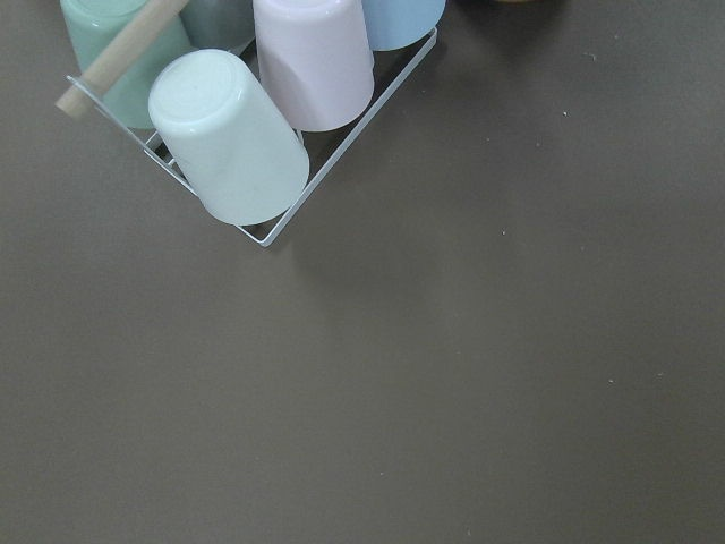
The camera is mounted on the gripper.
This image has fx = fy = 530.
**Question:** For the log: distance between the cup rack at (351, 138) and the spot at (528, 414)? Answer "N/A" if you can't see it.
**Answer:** ~25.3 cm.

